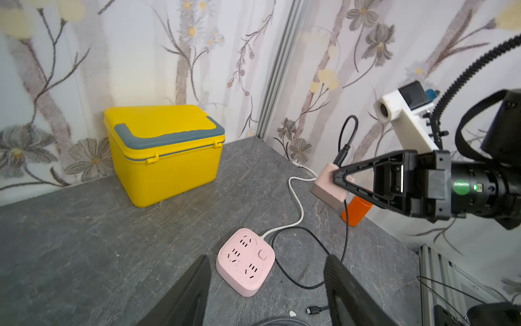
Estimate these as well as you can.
### Compute the lateral displacement of the pink power strip from the center of the fingertips. Answer in cm. Roughly is fine.
4cm to the left

### For this image, determine the depth of the pink power strip. Answer in cm. Roughly is fine.
36cm

